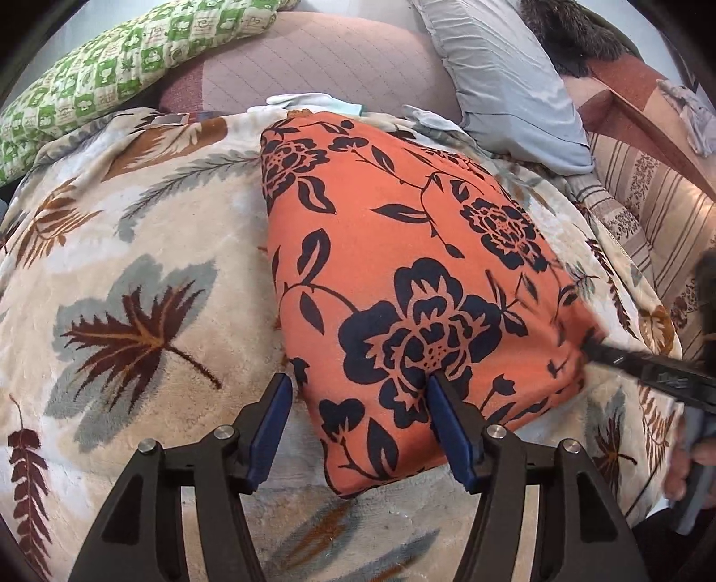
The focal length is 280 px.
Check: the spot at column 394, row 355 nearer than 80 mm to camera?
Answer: nope
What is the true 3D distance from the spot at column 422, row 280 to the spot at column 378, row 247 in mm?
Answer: Measured in 3D, the distance from the spot at column 422, row 280 to the spot at column 378, row 247 is 26 mm.
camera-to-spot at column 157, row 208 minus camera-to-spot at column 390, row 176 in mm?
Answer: Subtracting the depth of the spot at column 390, row 176 from that of the spot at column 157, row 208 gives 33 mm.
